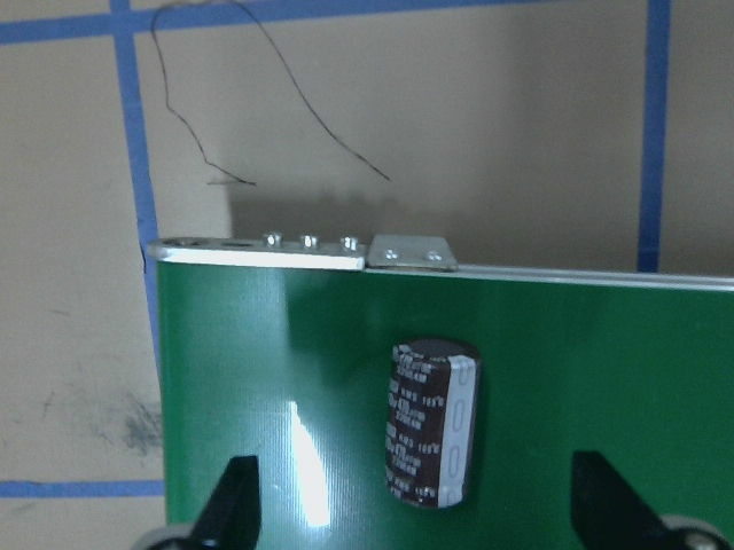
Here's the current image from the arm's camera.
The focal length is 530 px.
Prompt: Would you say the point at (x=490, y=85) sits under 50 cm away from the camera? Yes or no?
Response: yes

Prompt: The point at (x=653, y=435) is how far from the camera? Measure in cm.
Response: around 20.0 cm

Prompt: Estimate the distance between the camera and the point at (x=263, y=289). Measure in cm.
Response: around 19.6 cm

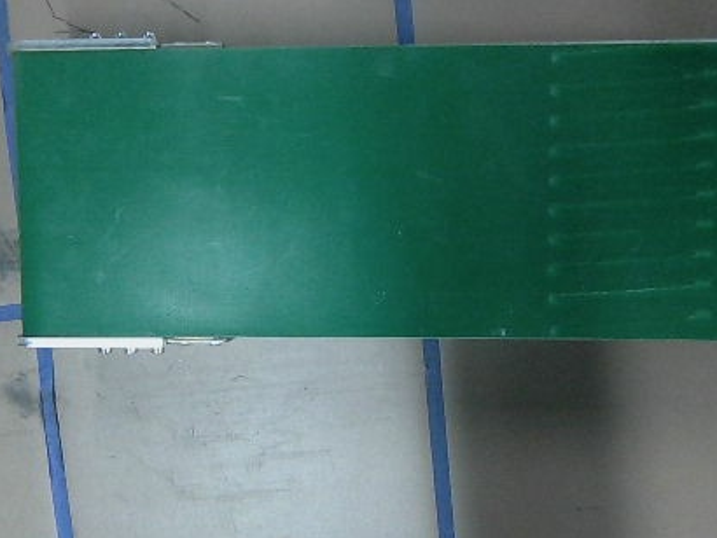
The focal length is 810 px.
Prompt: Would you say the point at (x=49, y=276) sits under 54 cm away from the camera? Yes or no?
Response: yes

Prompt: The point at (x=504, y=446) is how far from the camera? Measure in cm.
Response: around 49.2 cm

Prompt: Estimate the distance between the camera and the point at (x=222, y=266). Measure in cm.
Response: around 42.3 cm

